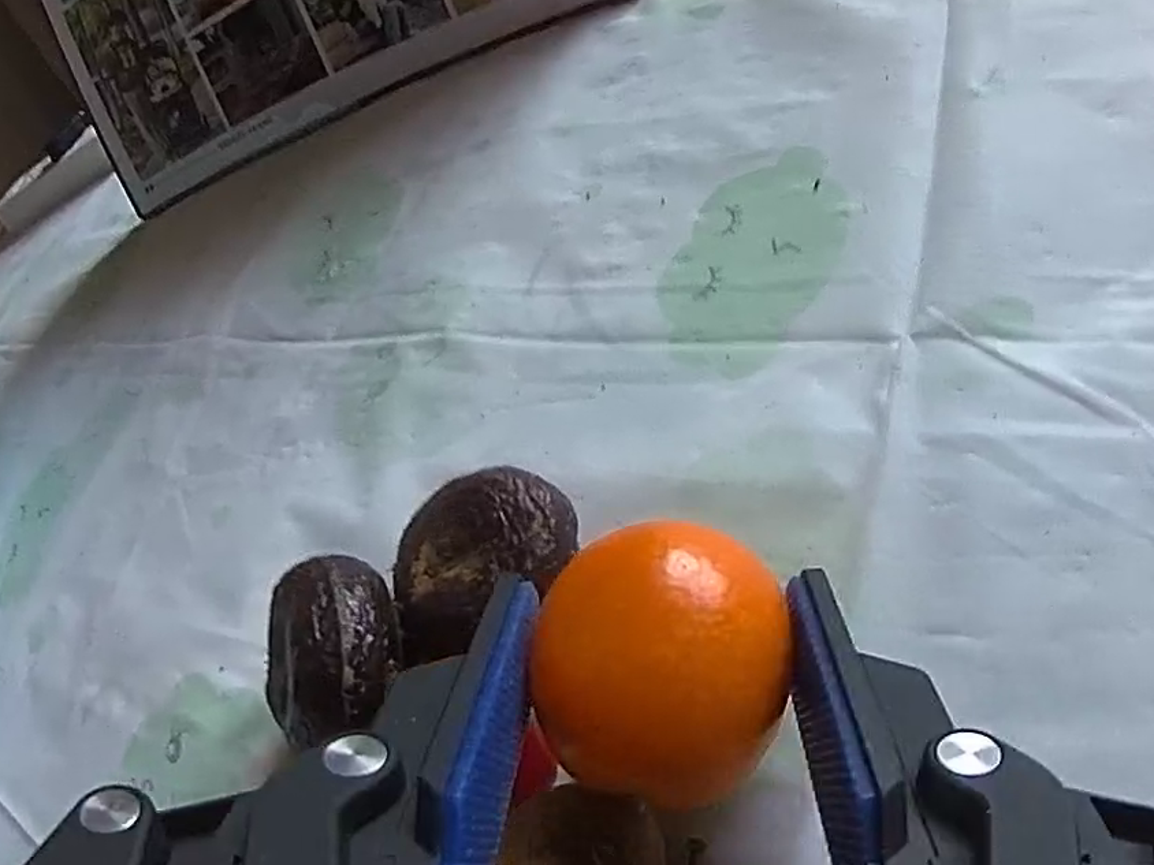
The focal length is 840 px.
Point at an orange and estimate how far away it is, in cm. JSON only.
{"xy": [665, 629], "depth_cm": 10.0}
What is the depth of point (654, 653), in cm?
9.9
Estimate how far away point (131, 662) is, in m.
0.18
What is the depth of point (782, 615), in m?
0.11
